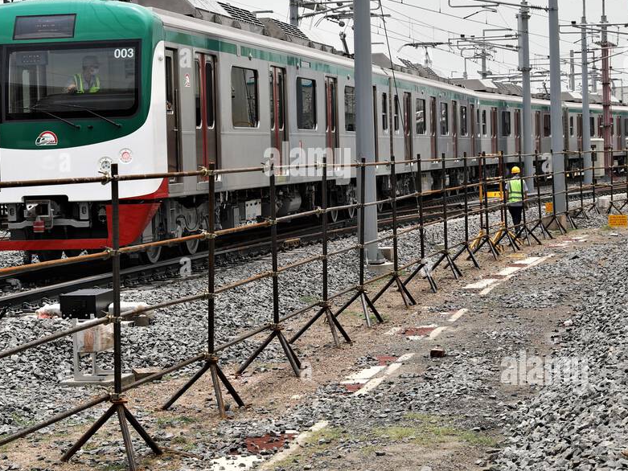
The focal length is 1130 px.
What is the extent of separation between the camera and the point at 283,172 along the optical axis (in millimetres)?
18849

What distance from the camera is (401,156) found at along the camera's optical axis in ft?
89.2

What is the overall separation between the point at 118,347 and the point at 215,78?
939cm

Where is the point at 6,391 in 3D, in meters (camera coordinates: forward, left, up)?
(8.46, 2.28, -1.16)

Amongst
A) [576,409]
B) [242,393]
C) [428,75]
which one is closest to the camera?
[576,409]

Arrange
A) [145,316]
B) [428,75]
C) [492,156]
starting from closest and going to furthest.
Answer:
1. [145,316]
2. [492,156]
3. [428,75]

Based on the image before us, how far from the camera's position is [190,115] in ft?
49.2

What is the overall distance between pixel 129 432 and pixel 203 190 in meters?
8.91

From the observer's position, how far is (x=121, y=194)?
13961 mm

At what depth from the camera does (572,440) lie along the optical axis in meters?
6.55

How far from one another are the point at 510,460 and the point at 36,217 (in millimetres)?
8899

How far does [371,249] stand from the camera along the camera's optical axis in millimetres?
15948

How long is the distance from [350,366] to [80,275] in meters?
6.57

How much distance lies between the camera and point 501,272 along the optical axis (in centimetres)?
1665

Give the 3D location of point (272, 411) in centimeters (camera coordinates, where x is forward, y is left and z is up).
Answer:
(829, 30, -128)

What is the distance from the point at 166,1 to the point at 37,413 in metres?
8.97

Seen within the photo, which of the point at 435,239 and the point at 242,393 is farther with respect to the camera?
the point at 435,239

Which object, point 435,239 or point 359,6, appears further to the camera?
point 435,239

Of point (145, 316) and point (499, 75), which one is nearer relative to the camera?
point (145, 316)

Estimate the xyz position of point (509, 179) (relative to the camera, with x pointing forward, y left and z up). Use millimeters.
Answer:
(20860, -3595, 1029)

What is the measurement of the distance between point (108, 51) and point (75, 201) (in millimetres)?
1876

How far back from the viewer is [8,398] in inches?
325

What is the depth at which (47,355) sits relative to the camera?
9.57 meters
